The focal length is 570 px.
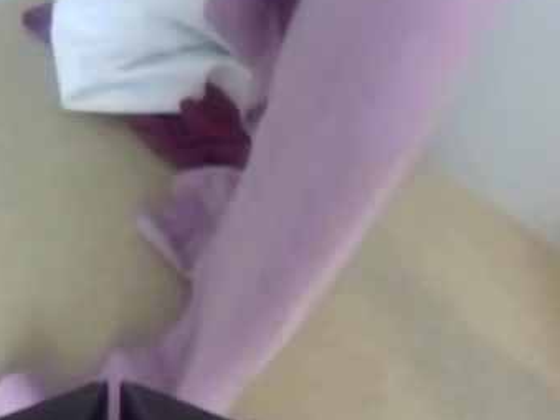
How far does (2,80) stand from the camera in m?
0.407

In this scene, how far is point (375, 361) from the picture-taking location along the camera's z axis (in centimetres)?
33.3

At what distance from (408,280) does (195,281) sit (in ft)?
0.551

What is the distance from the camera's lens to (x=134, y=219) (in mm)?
343

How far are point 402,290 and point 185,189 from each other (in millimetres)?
166

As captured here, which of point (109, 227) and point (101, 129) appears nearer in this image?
point (109, 227)

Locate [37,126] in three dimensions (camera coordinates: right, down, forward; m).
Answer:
(-0.170, -0.062, 0.377)

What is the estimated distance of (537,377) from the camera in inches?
15.22

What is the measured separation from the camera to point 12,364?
0.235 m

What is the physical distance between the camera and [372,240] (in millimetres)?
424

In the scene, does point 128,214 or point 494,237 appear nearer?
point 128,214

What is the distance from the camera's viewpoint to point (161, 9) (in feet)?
1.317

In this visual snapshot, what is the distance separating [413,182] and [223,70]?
21.7cm

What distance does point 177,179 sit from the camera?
386 mm

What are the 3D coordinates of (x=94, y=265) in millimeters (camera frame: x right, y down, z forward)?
(-102, 31, 302)

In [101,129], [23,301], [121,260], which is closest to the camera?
[23,301]

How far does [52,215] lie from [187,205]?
0.289 feet

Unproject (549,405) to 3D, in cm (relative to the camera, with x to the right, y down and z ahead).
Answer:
(20.7, 13.3, 37.0)

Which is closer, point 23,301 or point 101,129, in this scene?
point 23,301

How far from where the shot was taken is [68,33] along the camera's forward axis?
0.396 m

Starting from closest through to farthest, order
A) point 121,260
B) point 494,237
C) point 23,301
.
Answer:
point 23,301 < point 121,260 < point 494,237

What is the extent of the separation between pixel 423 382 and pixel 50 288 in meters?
0.228

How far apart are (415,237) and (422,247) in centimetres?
1.1
